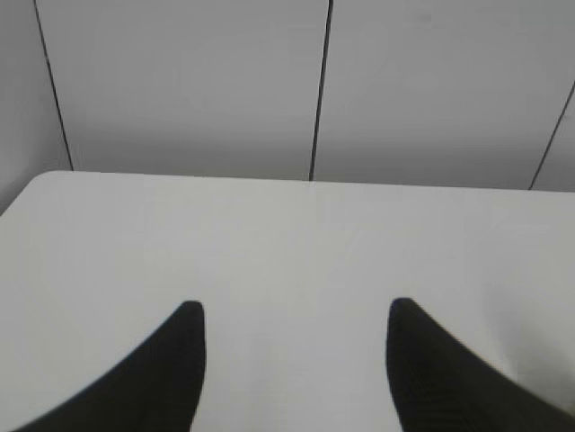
Seen from the camera, the point at (243, 338) lies at a depth of 39 cm.
Along the camera's viewing axis, the point at (77, 204) is 55 cm out.
The z-distance from the camera to the point at (387, 72) is 60 cm.
The point at (497, 267) has a depth from the camera of 49 cm.
Straight-line distance, the point at (497, 267) to the point at (316, 65): 33 cm.
From the lens, the point at (533, 187) is about 70 cm away.
